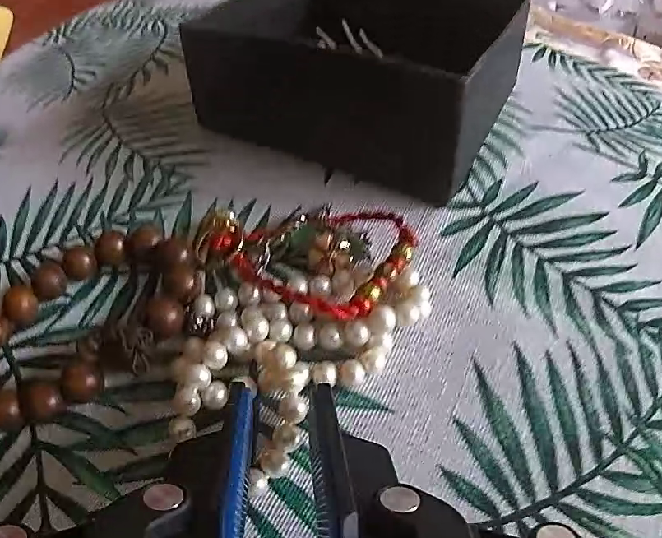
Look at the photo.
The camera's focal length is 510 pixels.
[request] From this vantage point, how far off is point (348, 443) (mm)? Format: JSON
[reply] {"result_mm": 95}
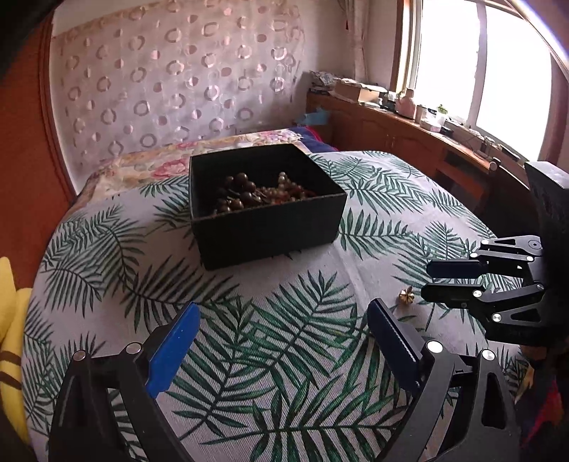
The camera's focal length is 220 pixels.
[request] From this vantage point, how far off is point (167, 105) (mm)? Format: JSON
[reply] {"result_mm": 1417}
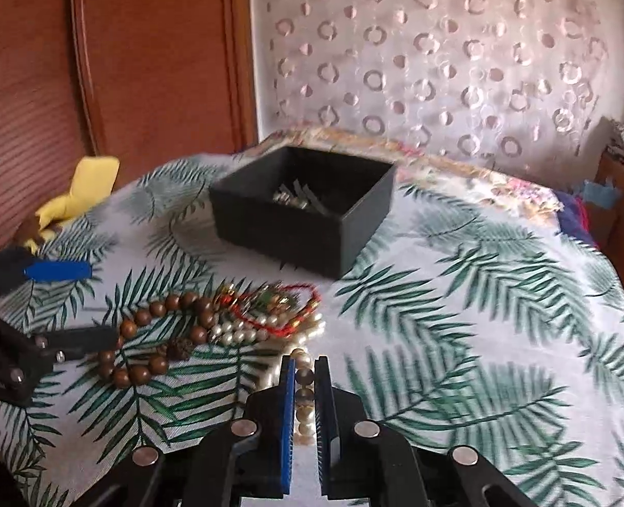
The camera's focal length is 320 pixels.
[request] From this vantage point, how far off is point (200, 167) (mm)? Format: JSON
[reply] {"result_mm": 465}
